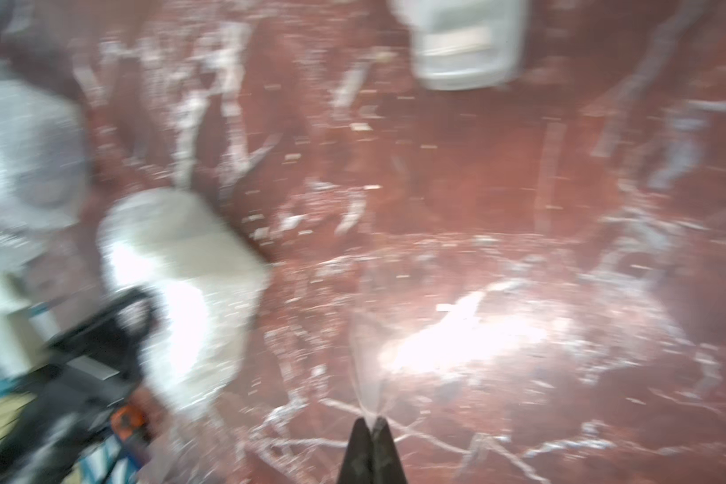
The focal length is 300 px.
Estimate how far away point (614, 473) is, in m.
0.204
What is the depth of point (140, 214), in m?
0.235
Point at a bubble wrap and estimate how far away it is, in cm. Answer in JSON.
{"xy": [19, 167], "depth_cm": 30.4}
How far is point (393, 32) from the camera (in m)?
0.193
